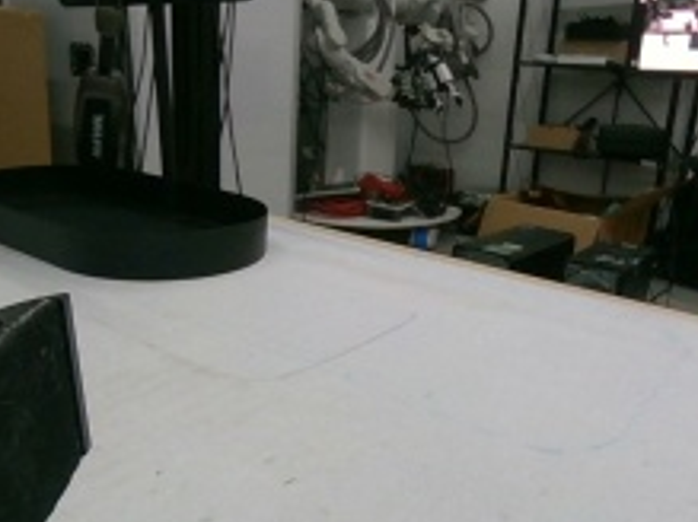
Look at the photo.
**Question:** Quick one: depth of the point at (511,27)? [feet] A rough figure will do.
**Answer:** 11

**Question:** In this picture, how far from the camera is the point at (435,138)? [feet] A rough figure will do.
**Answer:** 12

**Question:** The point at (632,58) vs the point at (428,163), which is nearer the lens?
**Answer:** point at (632,58)

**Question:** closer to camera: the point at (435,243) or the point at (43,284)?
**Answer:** point at (43,284)

